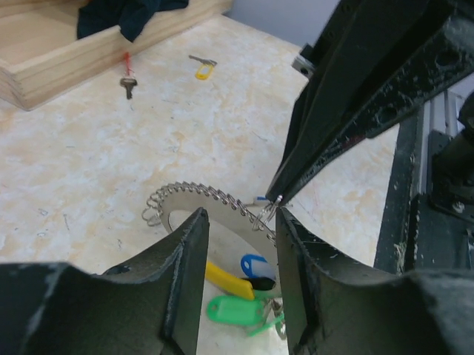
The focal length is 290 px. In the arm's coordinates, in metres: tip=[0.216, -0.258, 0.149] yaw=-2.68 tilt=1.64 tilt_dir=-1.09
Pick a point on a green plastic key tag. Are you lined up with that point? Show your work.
Green plastic key tag: pixel (229, 310)
Where the gripper would land, going straight down: (221, 304)
Gap right in the image ~ 0.007 m
Gap up in the image ~ -0.004 m
Image right, in the arm's axes = (cos(yaw), sin(yaw)) = (cos(-2.68), sin(-2.68)) = (-0.895, -0.445)
Image up, in the arm's axes = (-sin(yaw), cos(yaw)) = (0.445, -0.895)
Move = gap right * image right + gap up * image up = 0.007 * (-0.895, -0.445) + (-0.004) * (0.445, -0.895) = (-0.008, 0.000) m
Goal = tip + move = (0.216, -0.258) + (-0.008, 0.000) = (0.208, -0.258) m
Length of the move = sqrt((-0.008)**2 + 0.000**2) = 0.008 m
Lined up (within 0.02 m)? 0.008 < 0.02, so yes
